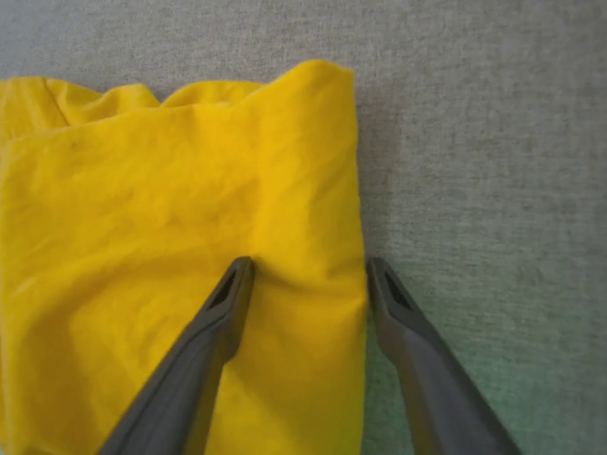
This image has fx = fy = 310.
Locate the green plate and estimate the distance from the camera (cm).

Not in this picture.

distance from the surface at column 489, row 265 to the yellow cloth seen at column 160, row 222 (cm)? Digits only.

11.3

